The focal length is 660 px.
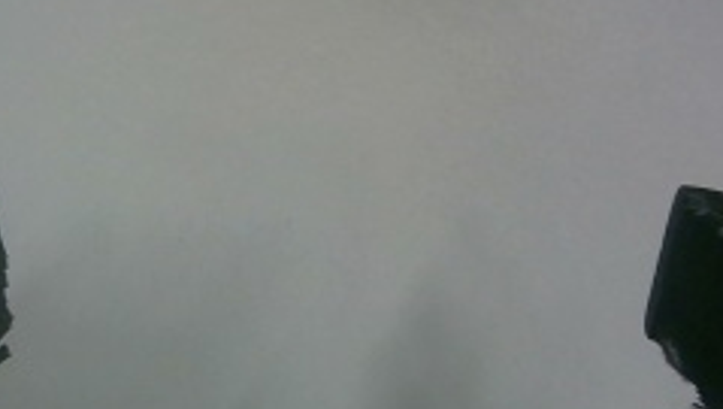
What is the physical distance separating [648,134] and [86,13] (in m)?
0.193

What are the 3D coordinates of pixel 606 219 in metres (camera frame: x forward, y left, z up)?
(0.204, -0.070, -0.004)

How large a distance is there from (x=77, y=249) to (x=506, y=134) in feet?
0.444

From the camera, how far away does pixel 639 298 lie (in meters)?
0.190

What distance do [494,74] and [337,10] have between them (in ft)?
0.197

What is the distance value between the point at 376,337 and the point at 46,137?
0.354ft

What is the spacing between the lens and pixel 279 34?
8.87 inches

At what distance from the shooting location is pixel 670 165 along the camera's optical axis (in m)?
0.224

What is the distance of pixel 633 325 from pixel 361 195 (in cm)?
7.8

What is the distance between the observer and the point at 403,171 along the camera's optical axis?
0.199 meters

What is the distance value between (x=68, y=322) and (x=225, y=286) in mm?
39

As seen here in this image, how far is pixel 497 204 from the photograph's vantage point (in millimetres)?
199

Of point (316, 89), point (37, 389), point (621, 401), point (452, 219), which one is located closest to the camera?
point (37, 389)

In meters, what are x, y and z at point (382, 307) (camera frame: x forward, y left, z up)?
(0.170, -0.005, -0.026)

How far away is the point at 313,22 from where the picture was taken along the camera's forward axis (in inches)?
9.15

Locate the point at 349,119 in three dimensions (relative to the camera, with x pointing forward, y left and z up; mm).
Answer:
(207, 4, 27)

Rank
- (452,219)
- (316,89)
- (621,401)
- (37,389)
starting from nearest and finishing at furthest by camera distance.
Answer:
(37,389), (621,401), (452,219), (316,89)

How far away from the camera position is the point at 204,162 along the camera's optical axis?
18.5cm

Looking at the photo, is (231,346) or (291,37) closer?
(231,346)

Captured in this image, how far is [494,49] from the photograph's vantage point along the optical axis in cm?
24.2

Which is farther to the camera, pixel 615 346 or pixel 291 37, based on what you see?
pixel 291 37

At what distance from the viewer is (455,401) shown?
6.28 inches

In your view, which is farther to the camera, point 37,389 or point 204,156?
point 204,156
